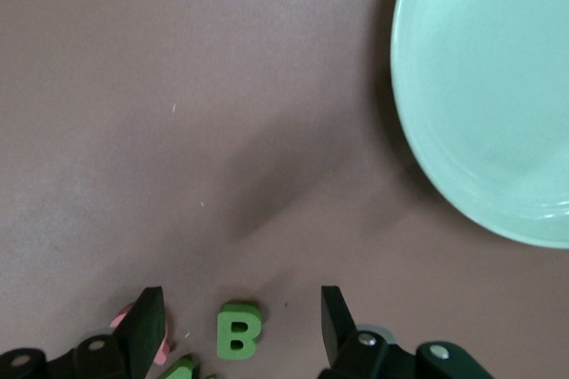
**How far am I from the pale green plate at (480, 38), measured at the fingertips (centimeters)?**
17.1

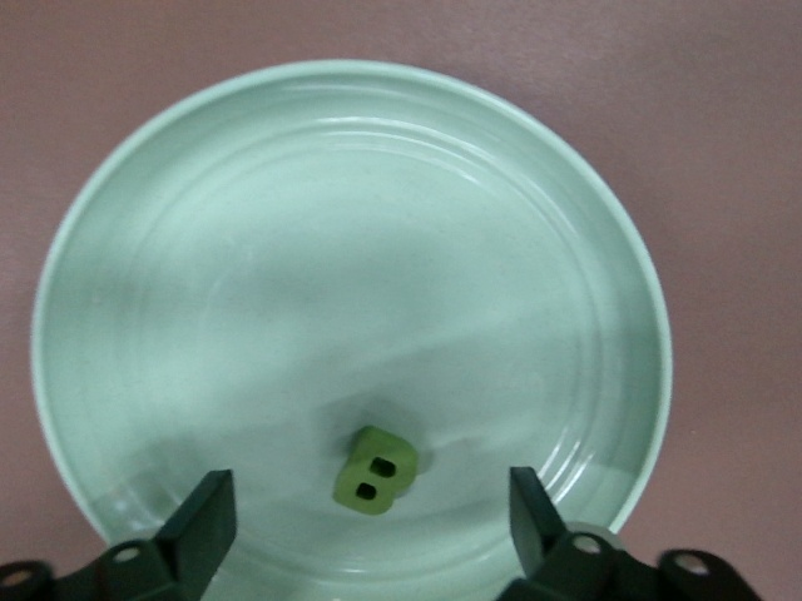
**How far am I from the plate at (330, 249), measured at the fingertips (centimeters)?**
7.8

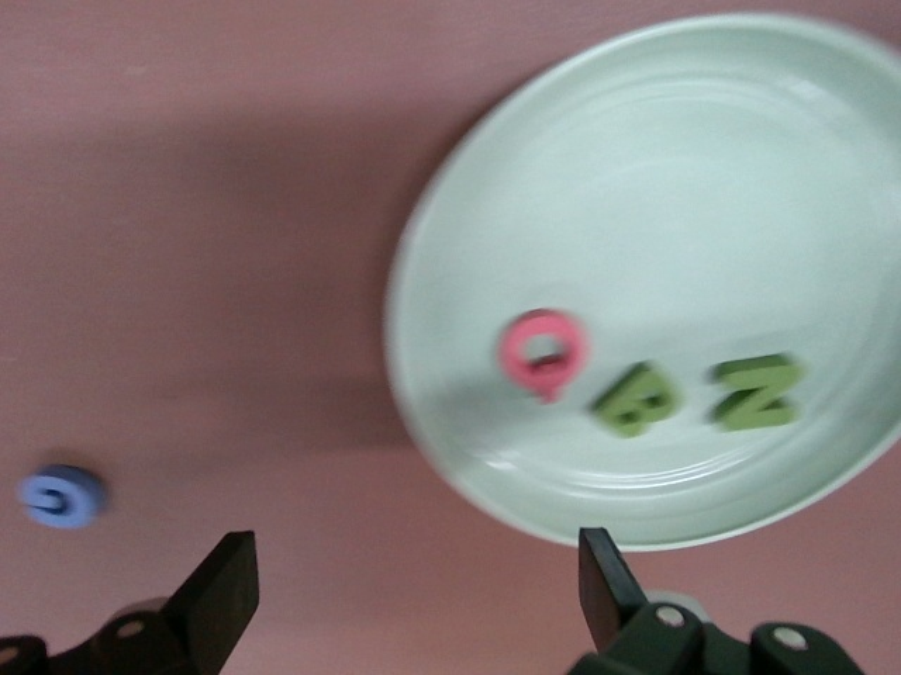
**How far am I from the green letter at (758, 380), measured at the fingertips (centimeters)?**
14.8

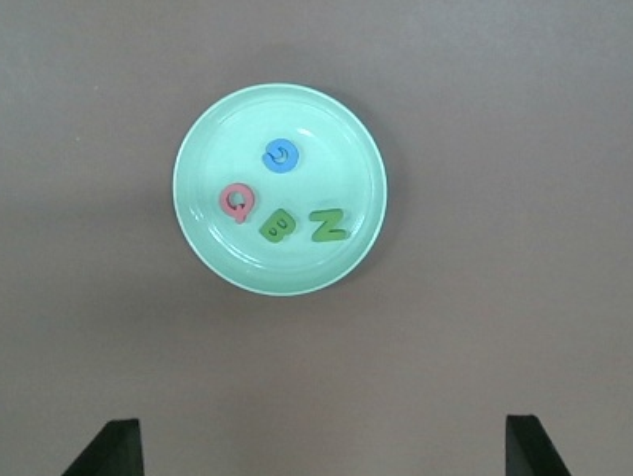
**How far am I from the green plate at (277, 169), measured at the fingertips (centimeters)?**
43.6

